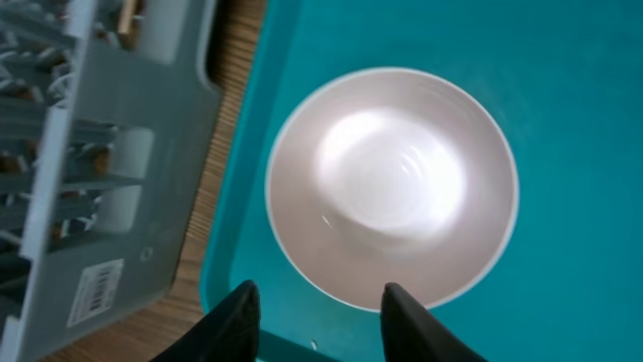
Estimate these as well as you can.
how far ahead along the gripper direction is the pale round bowl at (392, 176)
A: 221 mm
B: 61 mm
C: 116 mm
Answer: C
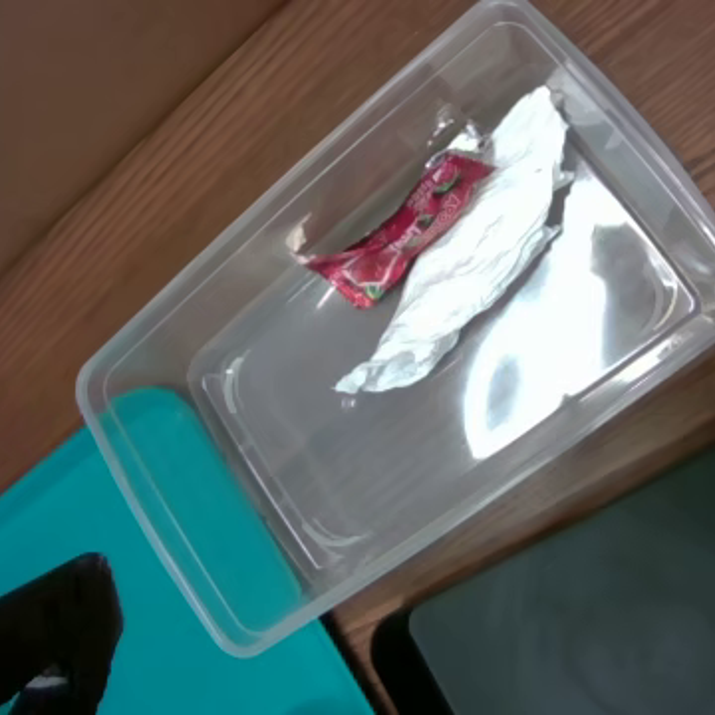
how far ahead along the gripper direction is the red wrapper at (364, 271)
A: 307 mm
B: 432 mm
C: 154 mm
D: 218 mm
Answer: A
